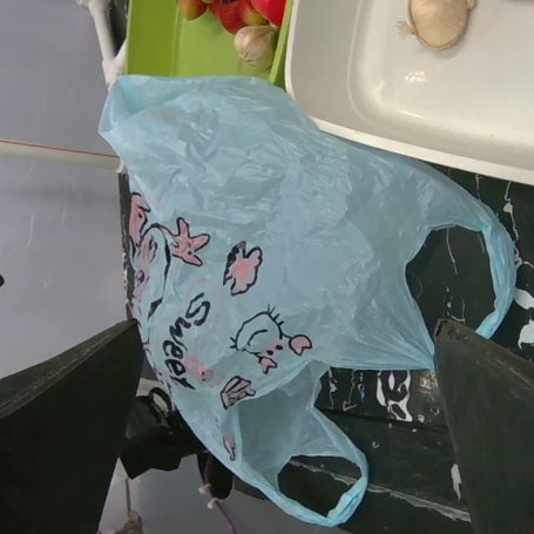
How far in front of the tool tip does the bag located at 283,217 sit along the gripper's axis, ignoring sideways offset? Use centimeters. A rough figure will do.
21
